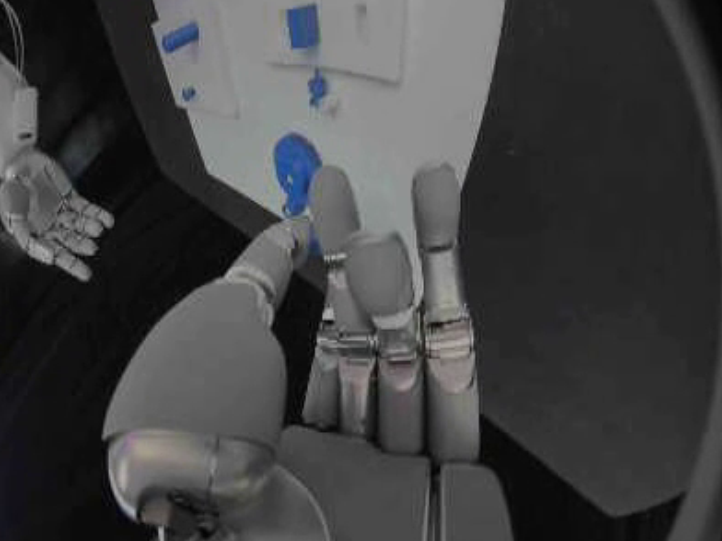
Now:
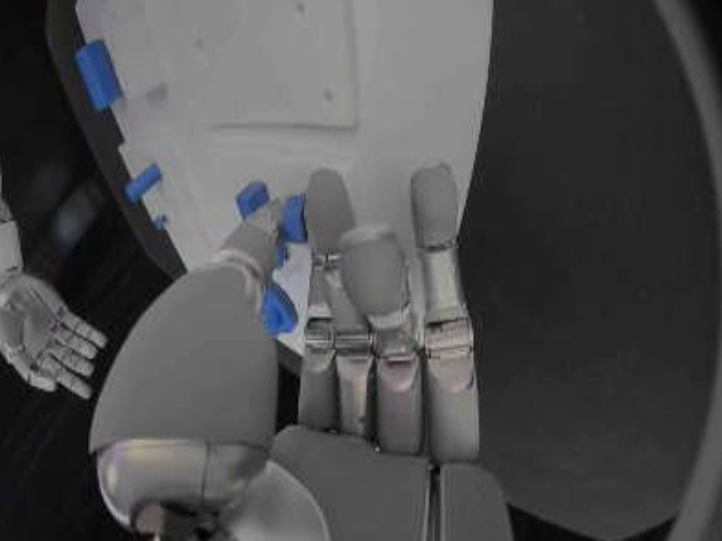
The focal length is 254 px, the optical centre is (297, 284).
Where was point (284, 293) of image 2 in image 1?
[315, 148]
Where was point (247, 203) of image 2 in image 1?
[298, 13]
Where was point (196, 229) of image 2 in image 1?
[227, 93]
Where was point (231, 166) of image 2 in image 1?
[279, 3]
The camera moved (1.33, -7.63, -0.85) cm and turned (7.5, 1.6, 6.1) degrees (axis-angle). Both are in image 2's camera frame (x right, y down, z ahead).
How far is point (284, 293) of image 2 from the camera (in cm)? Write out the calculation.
Same point in image 1: (315, 148)
Lens distortion: too large to triangulate
Depth by eye ~ 23.6 cm
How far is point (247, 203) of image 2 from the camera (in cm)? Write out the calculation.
Same point in image 1: (298, 13)
Lens distortion: too large to triangulate
Depth by eye ~ 14.5 cm
